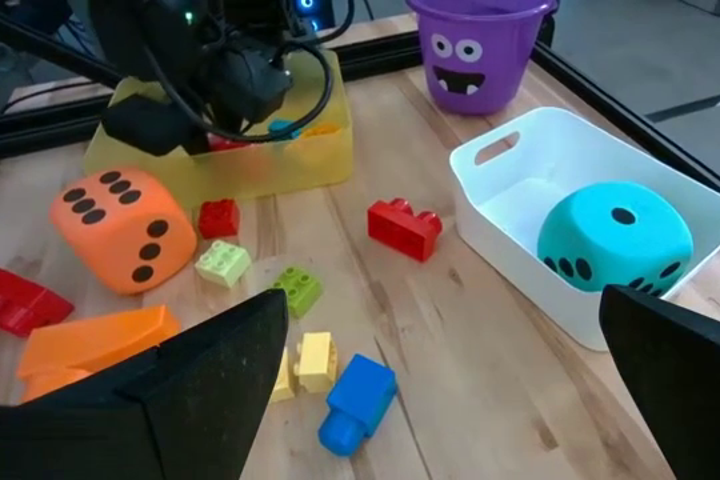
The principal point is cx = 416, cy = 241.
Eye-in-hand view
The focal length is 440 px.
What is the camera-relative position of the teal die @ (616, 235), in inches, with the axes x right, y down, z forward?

(5.4, 0.0, 11.5)

